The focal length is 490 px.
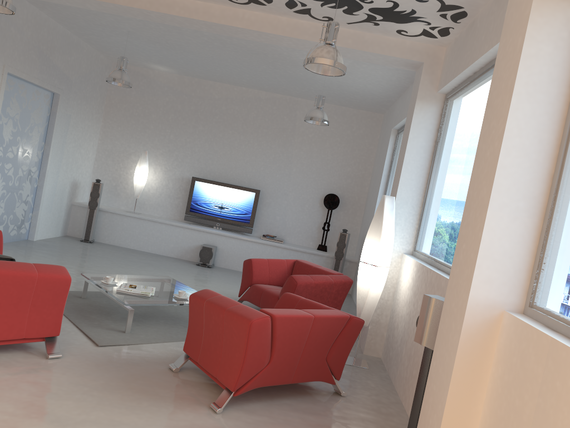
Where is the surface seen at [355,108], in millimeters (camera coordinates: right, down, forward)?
(1377, -2063, 9655)

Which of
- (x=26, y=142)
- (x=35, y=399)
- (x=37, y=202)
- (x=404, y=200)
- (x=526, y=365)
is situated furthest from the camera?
(x=37, y=202)

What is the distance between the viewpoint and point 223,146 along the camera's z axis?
9841 mm

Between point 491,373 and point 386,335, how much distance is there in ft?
9.35

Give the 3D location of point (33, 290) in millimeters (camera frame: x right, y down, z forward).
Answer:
(-1868, 565, 3669)

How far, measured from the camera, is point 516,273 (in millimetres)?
2683

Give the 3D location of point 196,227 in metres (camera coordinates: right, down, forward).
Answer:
(-1.67, 0.26, 9.27)

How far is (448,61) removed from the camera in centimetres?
514

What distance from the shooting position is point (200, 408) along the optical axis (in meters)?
3.45

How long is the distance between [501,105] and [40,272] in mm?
3343

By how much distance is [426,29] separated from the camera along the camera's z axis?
5014 millimetres

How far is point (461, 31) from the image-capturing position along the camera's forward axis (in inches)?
191

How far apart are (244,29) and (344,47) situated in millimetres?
1143

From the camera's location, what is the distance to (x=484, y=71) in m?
4.23

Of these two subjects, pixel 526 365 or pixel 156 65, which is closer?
pixel 526 365

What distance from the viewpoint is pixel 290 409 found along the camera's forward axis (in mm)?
3726

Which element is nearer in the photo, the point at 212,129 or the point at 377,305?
the point at 377,305

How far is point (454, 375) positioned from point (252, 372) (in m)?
1.44

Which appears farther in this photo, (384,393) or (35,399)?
(384,393)

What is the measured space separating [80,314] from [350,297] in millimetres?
5095

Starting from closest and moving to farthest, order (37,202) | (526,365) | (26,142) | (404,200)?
(526,365), (404,200), (26,142), (37,202)

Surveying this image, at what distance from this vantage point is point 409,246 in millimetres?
5481

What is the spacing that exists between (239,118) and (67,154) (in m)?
3.24
